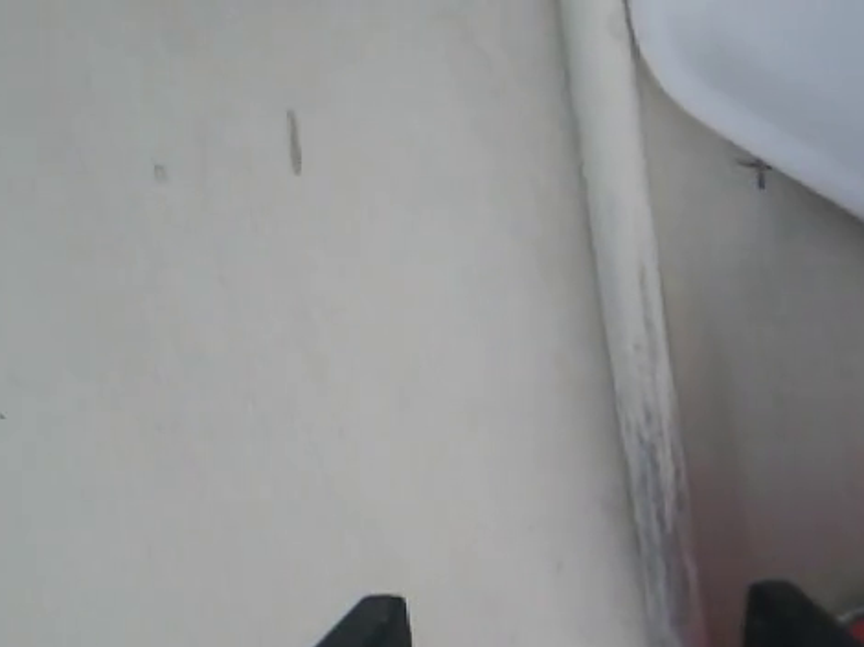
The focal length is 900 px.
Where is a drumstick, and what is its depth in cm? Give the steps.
Pixel: (635, 385)
Opposite edges: (611, 370), (669, 363)
Size in the image = sqrt((669 - 611)^2 + (370 - 363)^2) = 58 px
Physical size: about 1.4 cm
Distance from the camera = focal length * physical size / size in the image = 900 * 1.4 / 58 = 21.7 cm
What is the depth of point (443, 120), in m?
0.21
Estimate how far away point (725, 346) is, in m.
0.22
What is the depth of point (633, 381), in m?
0.21
